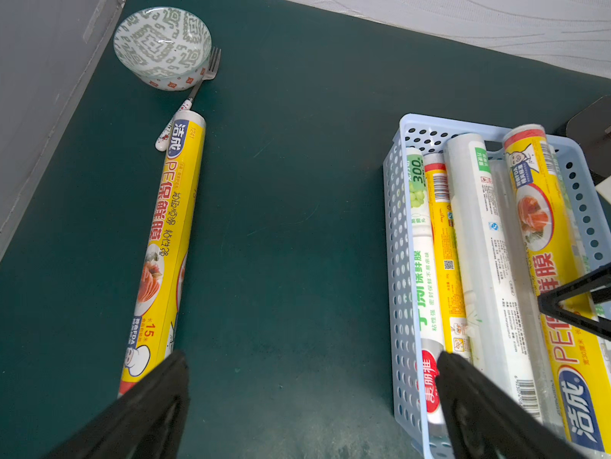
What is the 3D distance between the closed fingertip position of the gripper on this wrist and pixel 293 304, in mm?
212

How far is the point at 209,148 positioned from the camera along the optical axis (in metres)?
0.354

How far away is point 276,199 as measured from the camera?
0.340 meters

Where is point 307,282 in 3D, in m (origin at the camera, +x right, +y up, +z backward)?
(0.003, -0.059, -0.313)

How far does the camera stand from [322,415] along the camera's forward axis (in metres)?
0.276

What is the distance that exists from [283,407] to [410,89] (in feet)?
1.531

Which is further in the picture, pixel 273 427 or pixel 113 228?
pixel 113 228

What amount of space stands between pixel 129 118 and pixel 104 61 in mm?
106

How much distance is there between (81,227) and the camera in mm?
312

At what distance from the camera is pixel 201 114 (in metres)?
0.369

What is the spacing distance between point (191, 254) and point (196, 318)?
0.068 metres

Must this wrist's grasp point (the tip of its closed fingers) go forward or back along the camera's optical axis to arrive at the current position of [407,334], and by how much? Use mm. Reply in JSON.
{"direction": "forward", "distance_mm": 162}

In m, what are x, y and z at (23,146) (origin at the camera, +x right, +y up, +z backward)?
(-0.371, 0.103, -0.353)

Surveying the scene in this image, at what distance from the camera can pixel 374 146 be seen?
1.246 feet

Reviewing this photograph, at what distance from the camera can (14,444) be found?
0.252 metres

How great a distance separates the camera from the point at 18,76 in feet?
1.118

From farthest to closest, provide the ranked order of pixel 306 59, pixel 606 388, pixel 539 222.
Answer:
pixel 306 59
pixel 539 222
pixel 606 388

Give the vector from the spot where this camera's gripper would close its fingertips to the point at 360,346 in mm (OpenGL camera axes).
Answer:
(60, -79, -202)

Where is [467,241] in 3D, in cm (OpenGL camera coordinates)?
(18.5, -1.3, -28.3)

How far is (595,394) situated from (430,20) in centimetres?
55.1

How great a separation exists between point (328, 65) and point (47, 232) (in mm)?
435

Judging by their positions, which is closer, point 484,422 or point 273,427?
point 484,422

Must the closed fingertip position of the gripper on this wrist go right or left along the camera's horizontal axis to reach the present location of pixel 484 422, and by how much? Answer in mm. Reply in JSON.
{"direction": "right", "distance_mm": 47}

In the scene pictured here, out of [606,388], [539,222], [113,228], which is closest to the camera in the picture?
[606,388]

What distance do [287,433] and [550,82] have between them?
0.690m

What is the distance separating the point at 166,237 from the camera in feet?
0.915

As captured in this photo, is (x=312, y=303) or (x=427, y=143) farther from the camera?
(x=427, y=143)
